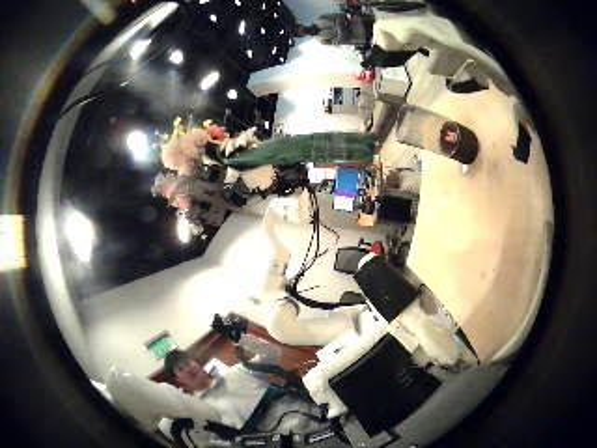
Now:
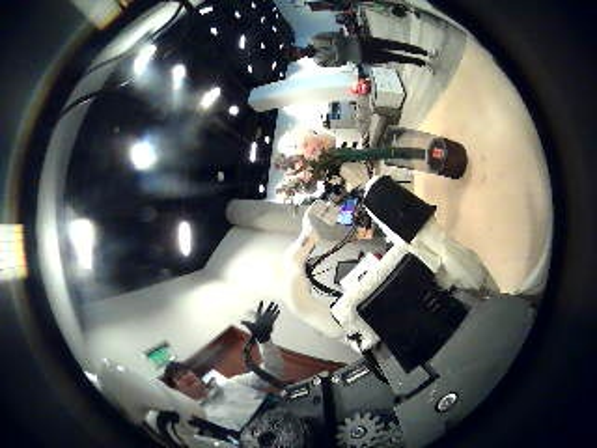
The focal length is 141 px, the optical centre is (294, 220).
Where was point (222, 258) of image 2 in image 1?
[222, 243]
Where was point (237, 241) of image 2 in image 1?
[237, 227]
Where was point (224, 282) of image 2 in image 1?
[225, 268]
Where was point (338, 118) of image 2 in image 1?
[340, 103]
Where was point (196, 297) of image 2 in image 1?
[196, 284]
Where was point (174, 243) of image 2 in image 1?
[173, 231]
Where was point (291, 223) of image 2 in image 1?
hidden
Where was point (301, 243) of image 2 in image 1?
moved
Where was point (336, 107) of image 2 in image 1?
[338, 92]
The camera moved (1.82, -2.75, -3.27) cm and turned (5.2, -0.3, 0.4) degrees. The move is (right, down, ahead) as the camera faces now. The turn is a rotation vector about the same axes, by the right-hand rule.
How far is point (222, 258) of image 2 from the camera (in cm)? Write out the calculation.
Match in image 1: (222, 243)
Lens distortion: small
Without the rotation = (222, 243) rotated by (-5.2, 0.3, -0.4) degrees = (222, 257)
Disparity in y = 257 - 258 = -1 px, too small to triangulate
Depth: about 284.2 cm
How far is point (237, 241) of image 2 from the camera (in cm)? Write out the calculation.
Match in image 1: (237, 227)
Lens distortion: small
Without the rotation = (237, 227) rotated by (-5.2, 0.3, -0.4) degrees = (237, 240)
Disparity in y = 240 - 241 = -1 px, too small to triangulate
Depth: about 322.1 cm
